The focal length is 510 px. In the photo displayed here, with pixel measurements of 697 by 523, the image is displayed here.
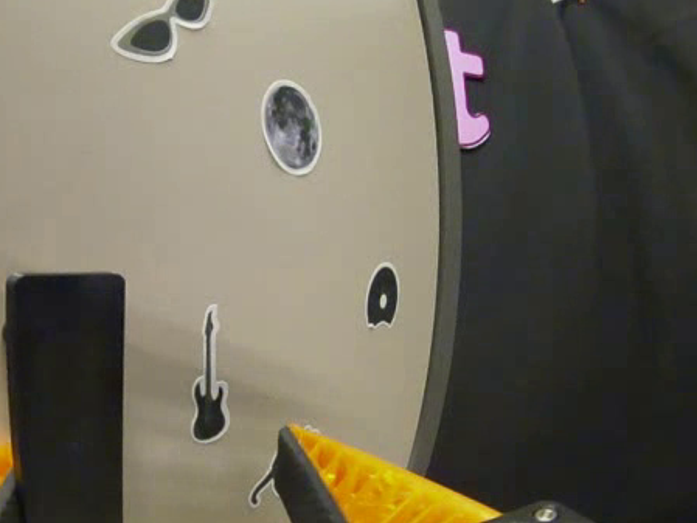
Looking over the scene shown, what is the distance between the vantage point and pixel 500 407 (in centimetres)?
100.9

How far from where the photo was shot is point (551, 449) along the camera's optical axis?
1036 mm

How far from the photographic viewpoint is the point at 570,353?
1.04 m

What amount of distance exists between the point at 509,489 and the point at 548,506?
112.2 cm

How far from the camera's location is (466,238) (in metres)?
0.99

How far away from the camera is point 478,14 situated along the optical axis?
1012 millimetres

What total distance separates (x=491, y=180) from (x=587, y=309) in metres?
0.39

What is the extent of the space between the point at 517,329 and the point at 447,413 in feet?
0.76

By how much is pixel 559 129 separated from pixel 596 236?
0.27 m

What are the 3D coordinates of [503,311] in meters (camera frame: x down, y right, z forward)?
(0.115, 0.323, 1.006)

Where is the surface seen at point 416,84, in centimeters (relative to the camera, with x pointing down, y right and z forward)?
(-14.8, 6.0, 36.6)

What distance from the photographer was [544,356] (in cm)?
102.5

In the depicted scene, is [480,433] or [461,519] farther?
[480,433]

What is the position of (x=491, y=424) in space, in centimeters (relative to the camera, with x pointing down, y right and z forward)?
(38.3, 32.6, 100.6)

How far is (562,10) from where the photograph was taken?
1.08 meters

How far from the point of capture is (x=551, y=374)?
103.0cm

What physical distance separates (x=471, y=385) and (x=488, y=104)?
2.099ft

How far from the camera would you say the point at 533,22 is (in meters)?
1.04

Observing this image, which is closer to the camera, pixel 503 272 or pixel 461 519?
pixel 461 519

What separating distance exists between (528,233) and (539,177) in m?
0.14

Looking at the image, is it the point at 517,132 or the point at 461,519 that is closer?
the point at 461,519
